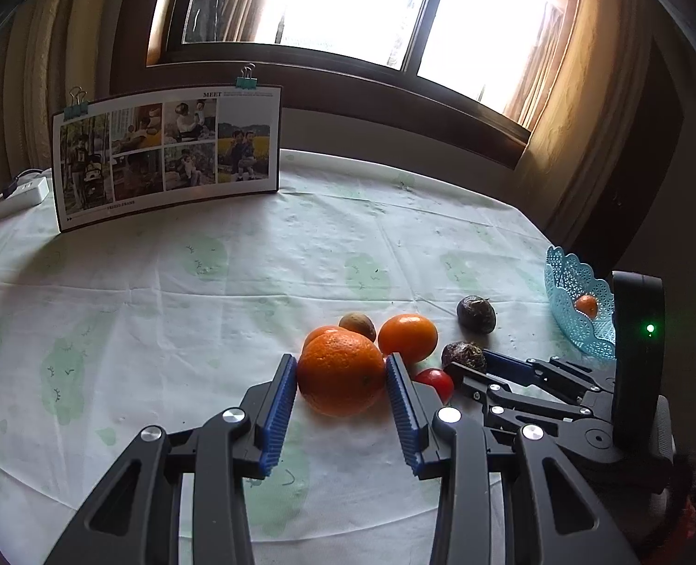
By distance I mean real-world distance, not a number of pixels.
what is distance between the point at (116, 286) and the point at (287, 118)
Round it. roughly 61 cm
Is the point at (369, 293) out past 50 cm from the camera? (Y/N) N
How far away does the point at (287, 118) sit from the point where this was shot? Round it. roughly 62 cm
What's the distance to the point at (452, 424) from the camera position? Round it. roughly 7 cm
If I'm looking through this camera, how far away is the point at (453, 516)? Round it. roughly 4 cm
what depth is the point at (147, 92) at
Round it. roughly 20 cm
